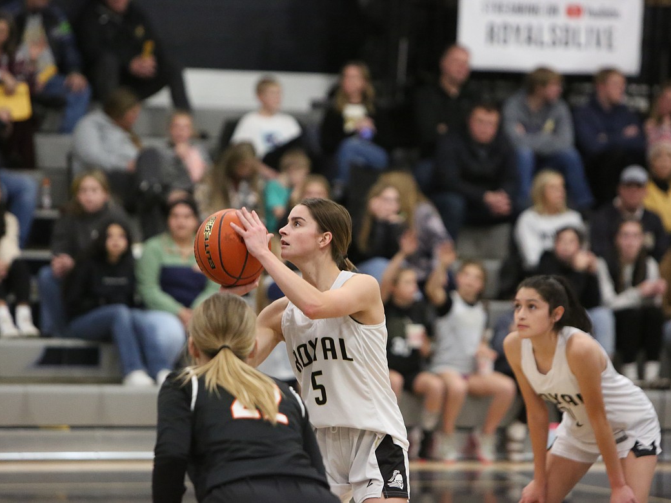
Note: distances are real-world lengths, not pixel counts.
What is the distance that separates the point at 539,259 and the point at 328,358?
9.39 m

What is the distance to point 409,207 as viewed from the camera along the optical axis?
16238mm

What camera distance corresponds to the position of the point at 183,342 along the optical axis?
14658mm

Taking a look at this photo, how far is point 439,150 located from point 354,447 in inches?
424

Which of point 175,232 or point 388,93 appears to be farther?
point 388,93

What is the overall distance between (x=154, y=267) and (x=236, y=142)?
257 cm

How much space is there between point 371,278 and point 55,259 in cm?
777

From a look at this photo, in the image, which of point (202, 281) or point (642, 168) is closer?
point (202, 281)

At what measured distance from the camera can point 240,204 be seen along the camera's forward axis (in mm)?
16090

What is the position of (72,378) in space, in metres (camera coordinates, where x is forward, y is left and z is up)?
(15.01, 1.92, -0.93)

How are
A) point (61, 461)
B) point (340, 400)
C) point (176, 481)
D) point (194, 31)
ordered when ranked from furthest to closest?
point (194, 31)
point (61, 461)
point (340, 400)
point (176, 481)

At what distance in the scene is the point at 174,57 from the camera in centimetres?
2152

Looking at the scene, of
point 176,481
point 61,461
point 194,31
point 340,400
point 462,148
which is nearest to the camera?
point 176,481

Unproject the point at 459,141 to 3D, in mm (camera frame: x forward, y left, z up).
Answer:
(18116, -1095, 970)

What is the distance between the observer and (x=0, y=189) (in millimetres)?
15555

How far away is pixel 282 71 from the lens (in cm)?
2209

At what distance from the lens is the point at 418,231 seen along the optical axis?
1636 cm

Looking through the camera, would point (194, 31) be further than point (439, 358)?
Yes

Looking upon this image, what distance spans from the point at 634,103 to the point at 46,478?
1075 cm

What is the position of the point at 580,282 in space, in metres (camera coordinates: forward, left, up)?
(15.99, -1.90, -0.24)

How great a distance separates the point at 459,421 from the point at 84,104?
511 centimetres

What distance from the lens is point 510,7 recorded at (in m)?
19.9

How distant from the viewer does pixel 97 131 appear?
55.3ft
